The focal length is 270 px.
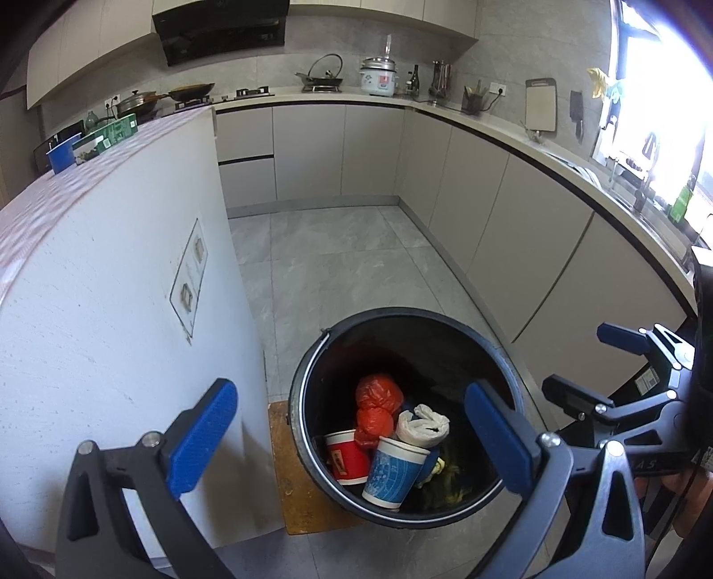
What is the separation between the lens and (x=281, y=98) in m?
1.169

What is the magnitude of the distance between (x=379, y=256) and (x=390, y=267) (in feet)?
0.341

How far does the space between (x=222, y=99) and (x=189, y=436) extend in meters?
1.810

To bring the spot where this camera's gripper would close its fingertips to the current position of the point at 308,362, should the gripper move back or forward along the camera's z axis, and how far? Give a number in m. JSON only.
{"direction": "forward", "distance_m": 0.134}

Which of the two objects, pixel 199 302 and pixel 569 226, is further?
pixel 569 226

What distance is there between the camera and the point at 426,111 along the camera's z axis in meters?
1.220

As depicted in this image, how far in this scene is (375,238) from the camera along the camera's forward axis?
1583 mm

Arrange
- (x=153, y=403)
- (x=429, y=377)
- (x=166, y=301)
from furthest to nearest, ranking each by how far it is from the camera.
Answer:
(x=429, y=377) → (x=166, y=301) → (x=153, y=403)

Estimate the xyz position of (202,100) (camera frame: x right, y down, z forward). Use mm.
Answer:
(-943, -1312, 1197)

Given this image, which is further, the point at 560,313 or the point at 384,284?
the point at 384,284

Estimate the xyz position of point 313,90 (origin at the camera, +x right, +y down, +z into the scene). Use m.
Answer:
(-0.230, -1.387, 1.359)

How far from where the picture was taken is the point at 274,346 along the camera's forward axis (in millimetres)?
1040

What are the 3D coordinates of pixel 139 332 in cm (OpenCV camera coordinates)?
(-16.8, 2.2, 17.1)

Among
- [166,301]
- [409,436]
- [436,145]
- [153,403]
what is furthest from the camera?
[436,145]

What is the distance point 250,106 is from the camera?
1167 millimetres

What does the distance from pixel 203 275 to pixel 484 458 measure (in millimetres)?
469

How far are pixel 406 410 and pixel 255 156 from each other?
1.585m

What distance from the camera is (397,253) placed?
1501mm

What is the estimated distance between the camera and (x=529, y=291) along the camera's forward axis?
0.863m

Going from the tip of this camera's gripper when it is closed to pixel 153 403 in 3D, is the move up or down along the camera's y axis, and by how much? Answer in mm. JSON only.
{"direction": "down", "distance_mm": 47}

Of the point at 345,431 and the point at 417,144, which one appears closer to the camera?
the point at 345,431

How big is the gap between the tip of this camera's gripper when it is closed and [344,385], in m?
0.245

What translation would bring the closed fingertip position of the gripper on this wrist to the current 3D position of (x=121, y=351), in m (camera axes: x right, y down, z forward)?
(-0.158, -0.001, 0.009)

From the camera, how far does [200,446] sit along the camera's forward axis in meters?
0.073

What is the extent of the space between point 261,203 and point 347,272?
81.0 centimetres

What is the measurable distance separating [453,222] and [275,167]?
3.569ft

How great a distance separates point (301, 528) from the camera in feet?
1.024
